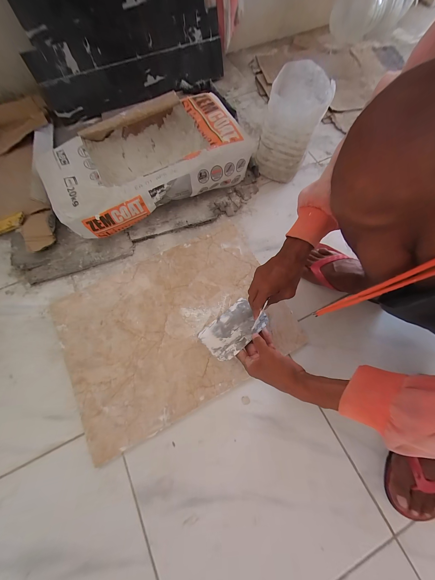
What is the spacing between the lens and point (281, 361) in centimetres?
34.0

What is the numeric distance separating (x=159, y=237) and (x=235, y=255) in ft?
0.691

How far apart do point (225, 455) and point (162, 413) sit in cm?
15.0

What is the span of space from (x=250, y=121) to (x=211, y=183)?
0.390 m

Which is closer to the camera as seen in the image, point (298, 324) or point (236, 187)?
point (298, 324)

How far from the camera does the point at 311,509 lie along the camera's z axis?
0.363 metres

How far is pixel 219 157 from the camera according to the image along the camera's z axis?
0.469 meters

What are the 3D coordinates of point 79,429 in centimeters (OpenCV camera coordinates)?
(-28.3, 28.6, 40.6)

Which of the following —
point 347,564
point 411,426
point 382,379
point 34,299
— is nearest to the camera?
point 411,426

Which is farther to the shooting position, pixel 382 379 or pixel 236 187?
pixel 236 187

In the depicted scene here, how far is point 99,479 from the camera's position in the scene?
37.5 cm

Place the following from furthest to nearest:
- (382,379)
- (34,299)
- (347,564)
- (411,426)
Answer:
(34,299) > (347,564) > (382,379) > (411,426)

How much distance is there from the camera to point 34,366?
17.35 inches

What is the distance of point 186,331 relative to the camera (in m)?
0.456

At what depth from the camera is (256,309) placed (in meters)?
0.378

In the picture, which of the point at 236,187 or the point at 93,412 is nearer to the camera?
the point at 93,412

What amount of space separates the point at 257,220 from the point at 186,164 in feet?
0.768

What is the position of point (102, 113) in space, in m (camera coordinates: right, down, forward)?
(-0.376, -0.577, 0.649)

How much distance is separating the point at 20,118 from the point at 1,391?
0.777 m

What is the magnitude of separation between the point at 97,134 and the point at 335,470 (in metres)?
0.922

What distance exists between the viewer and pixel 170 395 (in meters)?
0.416

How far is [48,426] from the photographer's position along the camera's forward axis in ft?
1.334

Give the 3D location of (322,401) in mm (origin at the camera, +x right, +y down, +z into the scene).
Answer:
(153, 163, 290)
